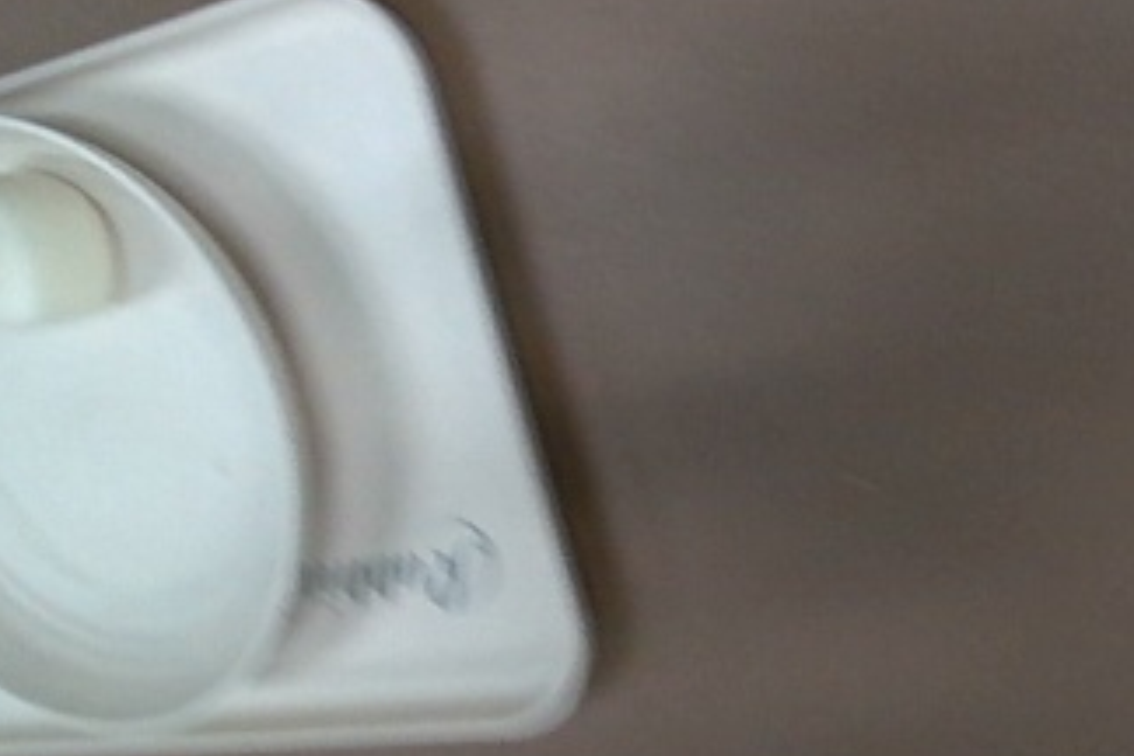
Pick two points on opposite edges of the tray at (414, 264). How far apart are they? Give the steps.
Real size ~ 22.6 cm
Opposite edges: (35, 67), (263, 751)
Size in the image = sqrt((263 - 35)**2 + (751 - 67)**2) = 721 px
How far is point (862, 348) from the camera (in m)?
0.337
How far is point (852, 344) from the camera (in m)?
0.338
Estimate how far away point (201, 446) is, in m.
0.417
